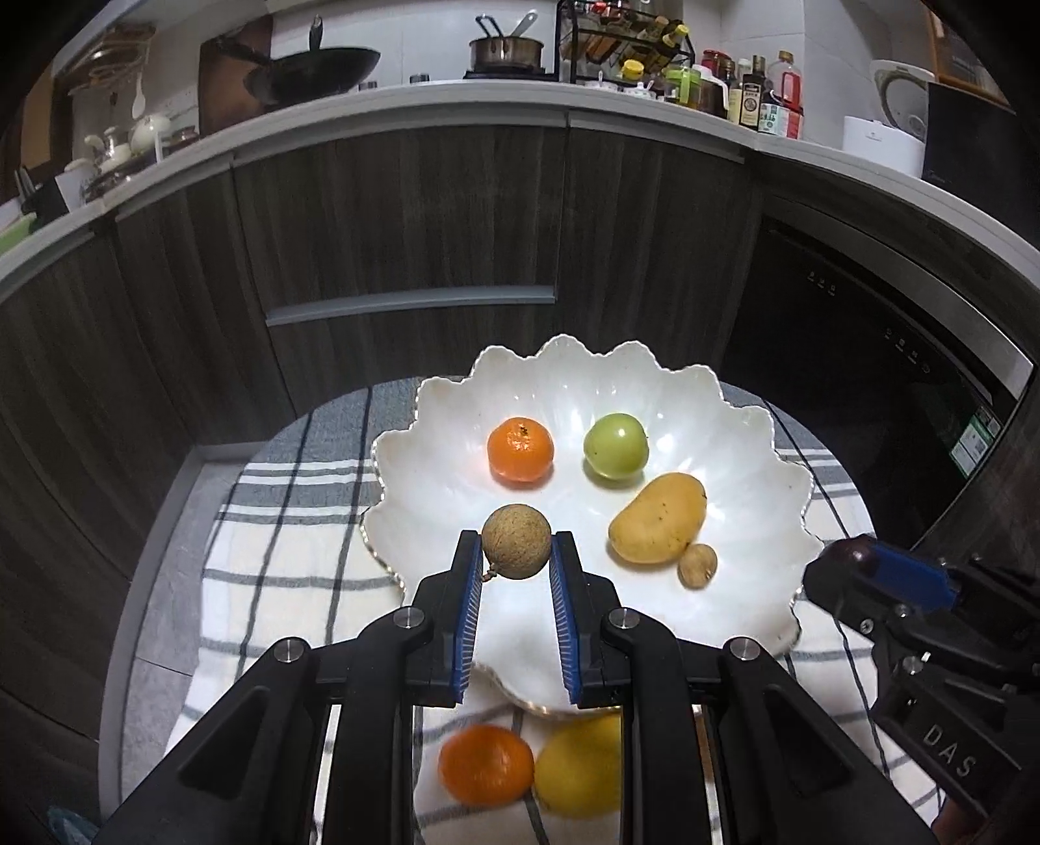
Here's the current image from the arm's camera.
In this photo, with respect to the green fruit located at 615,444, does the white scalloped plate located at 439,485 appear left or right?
left
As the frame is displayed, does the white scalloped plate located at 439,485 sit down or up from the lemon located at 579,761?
up
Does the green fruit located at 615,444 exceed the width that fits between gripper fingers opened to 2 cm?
yep
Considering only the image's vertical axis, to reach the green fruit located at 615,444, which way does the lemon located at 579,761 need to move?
up
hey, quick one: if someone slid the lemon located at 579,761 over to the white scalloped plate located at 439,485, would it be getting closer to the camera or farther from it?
farther
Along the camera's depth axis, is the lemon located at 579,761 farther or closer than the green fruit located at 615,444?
closer
